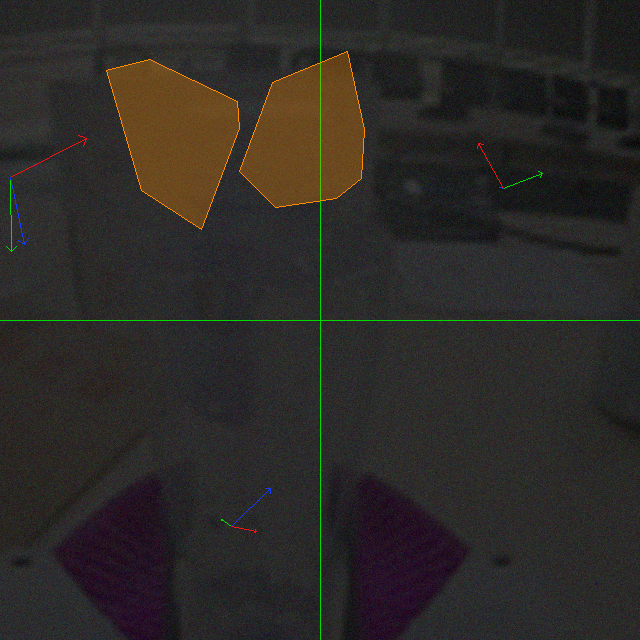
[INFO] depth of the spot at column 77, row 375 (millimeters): 409
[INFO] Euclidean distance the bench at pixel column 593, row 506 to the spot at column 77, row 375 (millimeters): 402
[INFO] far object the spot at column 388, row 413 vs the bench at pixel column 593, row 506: spot at column 388, row 413
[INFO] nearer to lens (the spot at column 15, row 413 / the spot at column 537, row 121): spot at column 15, row 413
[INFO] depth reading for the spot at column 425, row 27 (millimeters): 4858
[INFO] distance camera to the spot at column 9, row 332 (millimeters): 454
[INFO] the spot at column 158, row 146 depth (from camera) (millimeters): 446
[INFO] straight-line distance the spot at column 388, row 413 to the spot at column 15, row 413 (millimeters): 282
